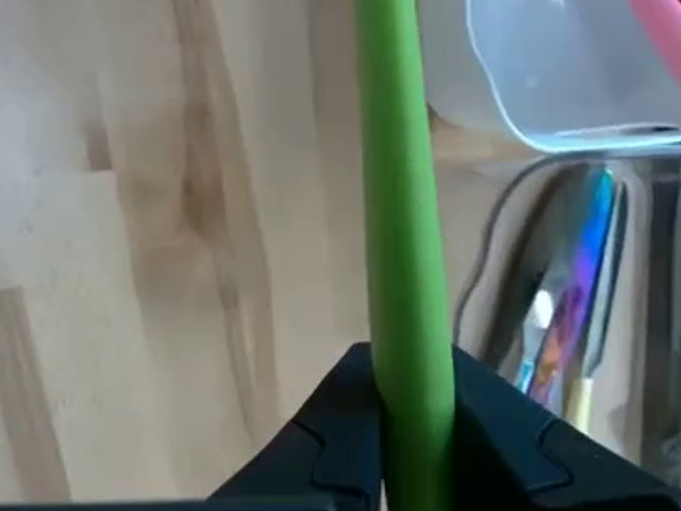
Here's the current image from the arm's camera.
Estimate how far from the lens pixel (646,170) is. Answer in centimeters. Pixel (646,170) sits about 32.5 centimetres away.
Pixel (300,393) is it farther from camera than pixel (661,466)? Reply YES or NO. NO
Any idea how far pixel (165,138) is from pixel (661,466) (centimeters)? It comes to 32.9 centimetres.
